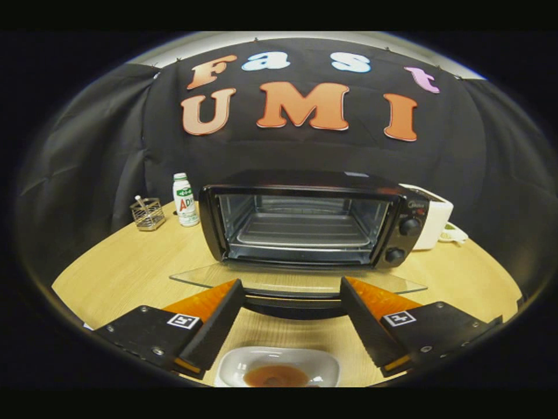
* **the white appliance seen at (435, 222)-to-small white bottle seen at (185, 200) depth gap:** 18.5cm
* **deeper of the black toaster oven seen at (316, 218) and pixel (393, 124):** pixel (393, 124)
* **pixel (253, 148) depth (from camera):** 78.6cm
* **pixel (167, 165) depth value:** 89.9cm
* **nearer of pixel (182, 150) and pixel (421, 166):** pixel (421, 166)
* **pixel (165, 251) distance from lens:** 41.1cm
* **depth of pixel (403, 224):** 24.6cm
